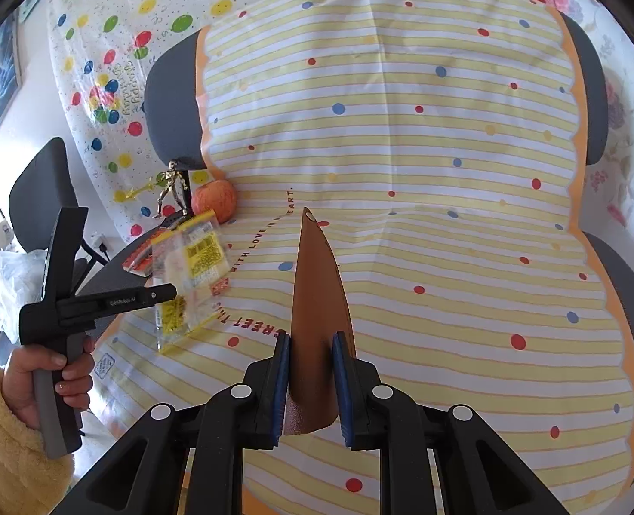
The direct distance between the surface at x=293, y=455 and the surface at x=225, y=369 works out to 0.08 m.
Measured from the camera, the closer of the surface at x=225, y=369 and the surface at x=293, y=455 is the surface at x=293, y=455.
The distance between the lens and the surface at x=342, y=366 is 0.09 m.
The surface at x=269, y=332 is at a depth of 0.20 m.
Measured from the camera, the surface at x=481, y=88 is 0.23 m away.
